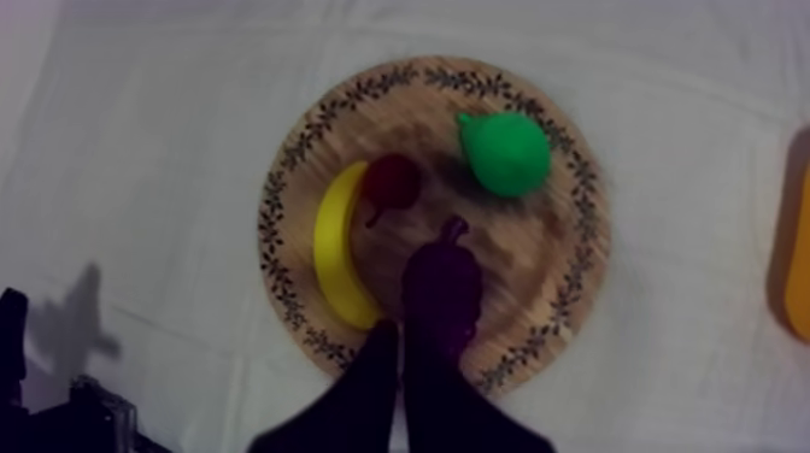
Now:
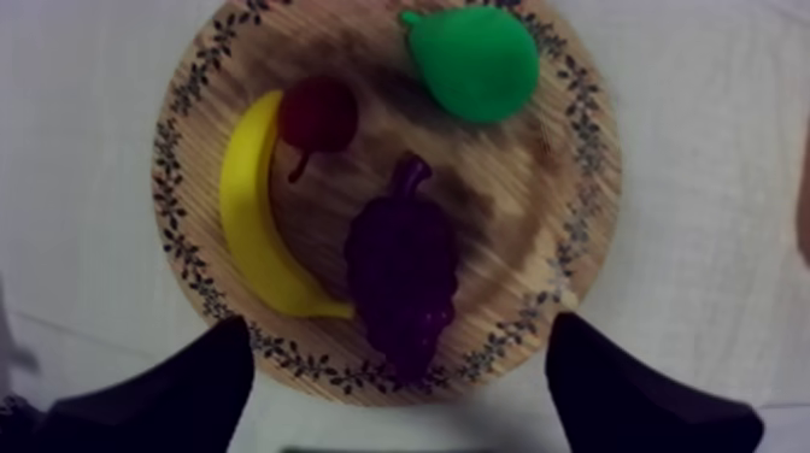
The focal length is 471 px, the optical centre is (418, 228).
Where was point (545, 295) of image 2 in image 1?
[547, 329]
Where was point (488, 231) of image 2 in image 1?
[507, 278]
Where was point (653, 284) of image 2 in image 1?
[636, 330]
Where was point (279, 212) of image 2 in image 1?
[355, 250]
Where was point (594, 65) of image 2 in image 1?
[594, 159]
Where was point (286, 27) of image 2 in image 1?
[373, 115]
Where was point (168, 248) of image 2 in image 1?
[264, 267]
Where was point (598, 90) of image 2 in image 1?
[596, 178]
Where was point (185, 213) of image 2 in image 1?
[281, 242]
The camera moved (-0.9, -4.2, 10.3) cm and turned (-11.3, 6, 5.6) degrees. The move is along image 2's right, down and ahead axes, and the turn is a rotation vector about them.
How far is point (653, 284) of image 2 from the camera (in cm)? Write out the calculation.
Match in image 1: (636, 330)
Lens distortion: too large to triangulate
Depth ≈ 29.3 cm
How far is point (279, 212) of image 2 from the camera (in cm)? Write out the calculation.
Match in image 1: (355, 250)
Lens distortion: small
Corrected for the turn = (355, 250) rotated by (11.3, -6, -5.6) degrees = (301, 165)
Parallax in y = 165 - 212 = -47 px
Pixels from centre = 165 - 228 = -63 px
Depth = (focal length · move down - pixels from centre · move ahead) / parallax = (471 · (-4.2) - (-63) · 10.3) / (-47) = (-1978.2 - (-648.9)) / (-47) = -1329.3 / (-47) = 28.3 cm
